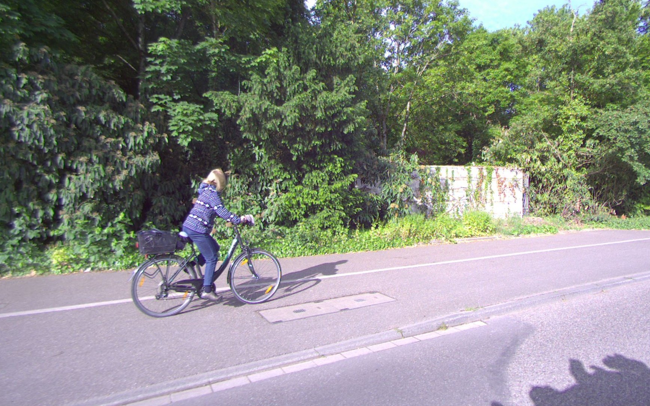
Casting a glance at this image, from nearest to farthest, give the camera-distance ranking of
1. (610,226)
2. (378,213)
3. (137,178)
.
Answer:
1. (137,178)
2. (378,213)
3. (610,226)

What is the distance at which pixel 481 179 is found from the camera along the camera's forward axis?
18192 millimetres

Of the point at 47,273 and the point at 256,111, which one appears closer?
the point at 47,273

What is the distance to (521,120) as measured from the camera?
1996cm

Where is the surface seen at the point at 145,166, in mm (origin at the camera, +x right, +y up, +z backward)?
(-3636, 716, -7598)

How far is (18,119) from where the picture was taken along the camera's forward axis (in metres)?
5.98

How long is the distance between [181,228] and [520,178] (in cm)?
1789

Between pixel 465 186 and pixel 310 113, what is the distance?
1256 cm

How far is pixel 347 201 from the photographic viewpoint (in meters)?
9.41

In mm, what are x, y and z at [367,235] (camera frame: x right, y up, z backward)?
(1112, -787, -9383)

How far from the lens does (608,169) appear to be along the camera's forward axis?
1655 centimetres

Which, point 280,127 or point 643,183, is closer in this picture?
point 280,127

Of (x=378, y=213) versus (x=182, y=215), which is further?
(x=378, y=213)

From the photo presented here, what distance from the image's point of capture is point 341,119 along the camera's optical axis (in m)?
8.18

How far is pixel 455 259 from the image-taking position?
7.60 m

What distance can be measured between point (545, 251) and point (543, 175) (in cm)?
1265

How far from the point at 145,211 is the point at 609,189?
20.2 m

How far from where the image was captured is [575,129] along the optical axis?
17.4m

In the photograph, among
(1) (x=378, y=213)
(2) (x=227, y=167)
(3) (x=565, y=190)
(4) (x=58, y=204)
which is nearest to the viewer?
(4) (x=58, y=204)

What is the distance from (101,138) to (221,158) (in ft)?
11.4

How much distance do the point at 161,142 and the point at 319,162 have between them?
348cm

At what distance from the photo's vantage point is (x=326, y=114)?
783 centimetres

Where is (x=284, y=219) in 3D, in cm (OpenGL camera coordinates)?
(-98, -39, -908)
